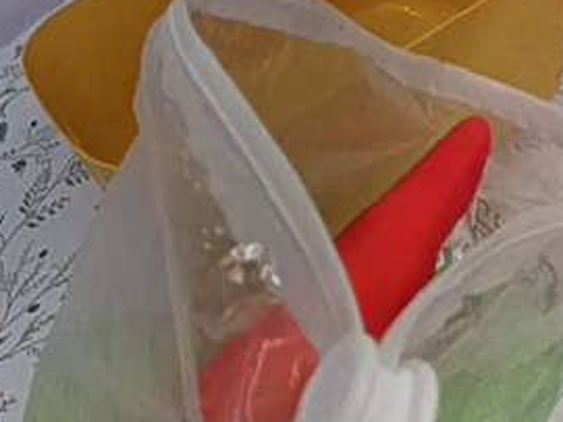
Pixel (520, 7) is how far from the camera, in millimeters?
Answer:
about 335 mm
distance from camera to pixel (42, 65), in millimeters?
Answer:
about 396 mm
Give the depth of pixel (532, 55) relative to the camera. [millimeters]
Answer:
about 369 mm
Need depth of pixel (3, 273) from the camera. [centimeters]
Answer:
about 42.8 cm
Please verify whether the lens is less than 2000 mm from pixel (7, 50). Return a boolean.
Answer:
true
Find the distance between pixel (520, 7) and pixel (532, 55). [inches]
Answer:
about 1.7 in
